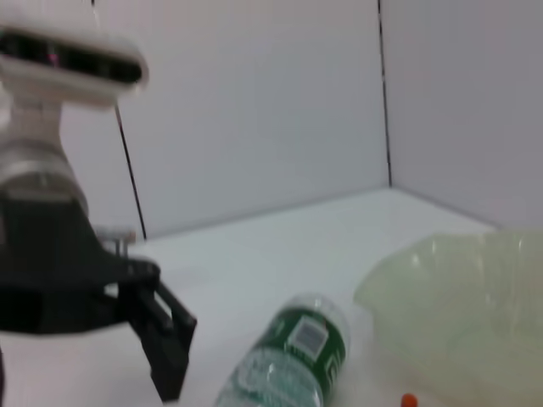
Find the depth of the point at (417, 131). 29.6 in
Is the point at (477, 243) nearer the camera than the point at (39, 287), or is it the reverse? the point at (39, 287)
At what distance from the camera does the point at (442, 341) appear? 15.9 in
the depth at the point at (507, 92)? 22.2 in
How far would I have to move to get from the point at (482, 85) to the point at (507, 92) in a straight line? 1.7 in
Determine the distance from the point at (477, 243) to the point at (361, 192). 15.6 in
